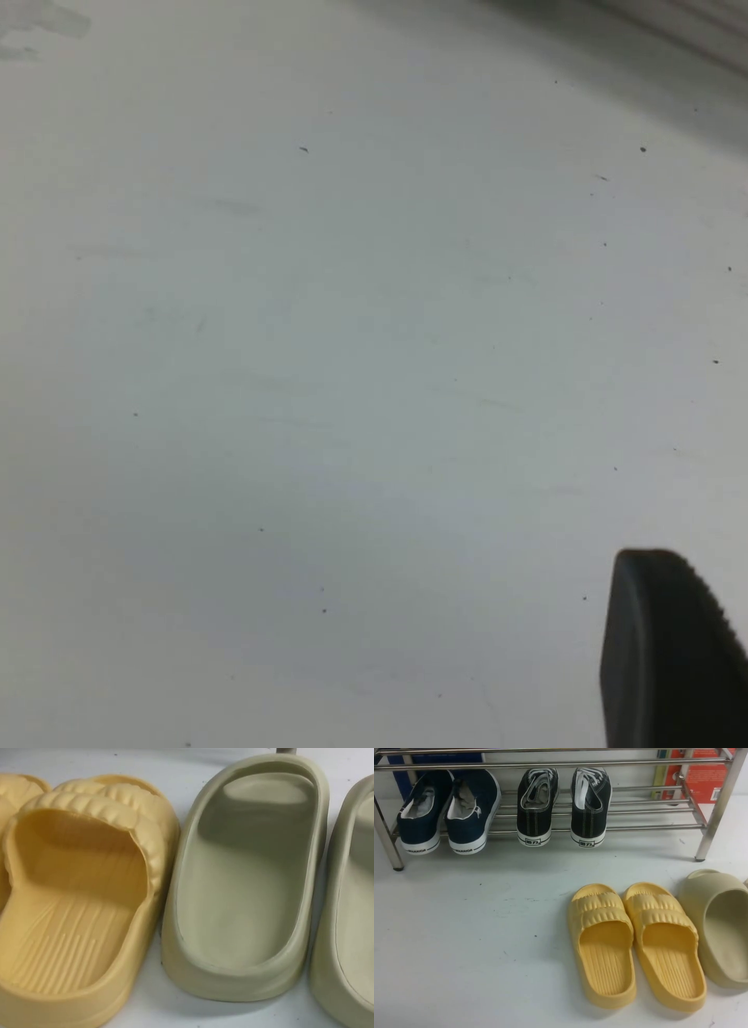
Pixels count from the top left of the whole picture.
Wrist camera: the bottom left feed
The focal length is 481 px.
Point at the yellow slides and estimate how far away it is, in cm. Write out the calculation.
Position in the image: (67, 916)
Endpoints: (11, 890), (153, 926)
Span in the image = sqrt((153 - 11)^2 + (926 - 890)^2) = 146 px
Real span ≈ 9.3 cm
Distance = focal length * real span / span in the image = 481 * 9.3 / 146 = 30.6 cm
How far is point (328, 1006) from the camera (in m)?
0.255
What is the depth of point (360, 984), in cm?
25.1
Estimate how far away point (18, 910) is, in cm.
29.8
